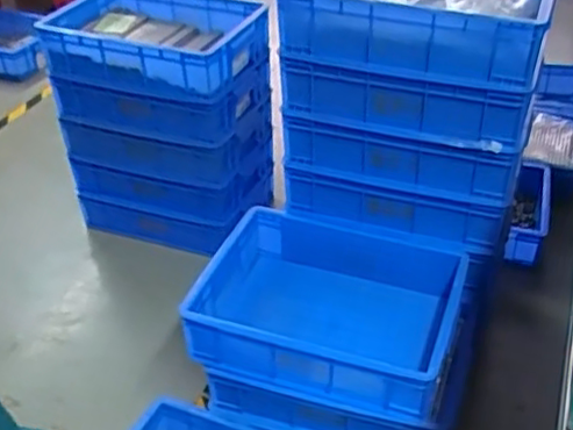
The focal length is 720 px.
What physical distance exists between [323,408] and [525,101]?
1.838 ft

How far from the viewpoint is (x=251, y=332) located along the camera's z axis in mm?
1077

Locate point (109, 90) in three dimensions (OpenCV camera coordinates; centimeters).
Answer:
(-36.2, -25.7, 151.6)

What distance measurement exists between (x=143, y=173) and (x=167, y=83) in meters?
0.248

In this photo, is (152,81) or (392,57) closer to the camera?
(392,57)

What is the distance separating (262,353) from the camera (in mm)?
1098

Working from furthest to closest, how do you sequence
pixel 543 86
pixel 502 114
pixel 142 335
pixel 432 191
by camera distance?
pixel 543 86, pixel 142 335, pixel 432 191, pixel 502 114

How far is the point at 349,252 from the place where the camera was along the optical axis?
50.60 inches

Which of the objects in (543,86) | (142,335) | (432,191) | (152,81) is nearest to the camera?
(432,191)

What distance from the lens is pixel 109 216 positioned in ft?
5.737

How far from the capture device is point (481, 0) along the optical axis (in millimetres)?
1092

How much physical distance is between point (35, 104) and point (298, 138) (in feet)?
4.400

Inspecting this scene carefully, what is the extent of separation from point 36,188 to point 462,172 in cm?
127.0

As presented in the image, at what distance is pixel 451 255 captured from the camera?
47.96 inches

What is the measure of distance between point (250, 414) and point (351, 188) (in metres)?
0.415

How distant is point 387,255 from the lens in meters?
1.263

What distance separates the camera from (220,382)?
116.7cm

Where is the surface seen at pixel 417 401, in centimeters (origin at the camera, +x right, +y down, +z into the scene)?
(19.2, 27.3, 102.9)

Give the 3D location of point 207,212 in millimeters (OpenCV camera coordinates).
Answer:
(-175, -6, 1617)

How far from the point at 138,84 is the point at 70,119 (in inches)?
8.08

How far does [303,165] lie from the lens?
1.249 m

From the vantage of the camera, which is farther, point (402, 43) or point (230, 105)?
point (230, 105)
